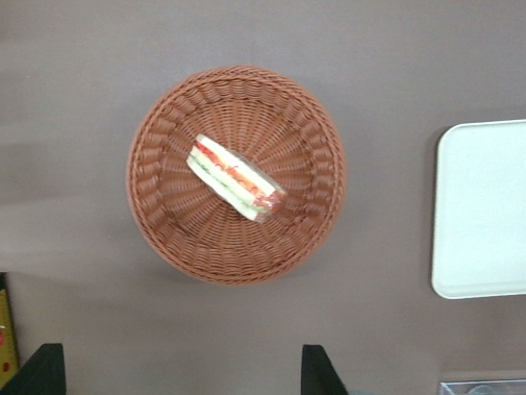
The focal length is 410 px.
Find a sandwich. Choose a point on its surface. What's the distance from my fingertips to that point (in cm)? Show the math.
Where the fingertips would meet: at (186, 350), depth ≈ 16.3 cm
Sandwich: at (234, 179), depth ≈ 49.6 cm
Forward = object depth - fingertip depth = 49.6 - 16.3 = 33.3 cm
Right of the fingertips ≈ 3.5 cm
Down from the fingertips ≈ -10.3 cm
Straight-line distance = sqrt(forward^2 + right^2 + down^2) = sqrt(33.3^2 + 3.5^2 + (-10.3)^2) = 35.0 cm
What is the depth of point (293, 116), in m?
0.55
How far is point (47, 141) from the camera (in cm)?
58.7
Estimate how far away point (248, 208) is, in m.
0.48
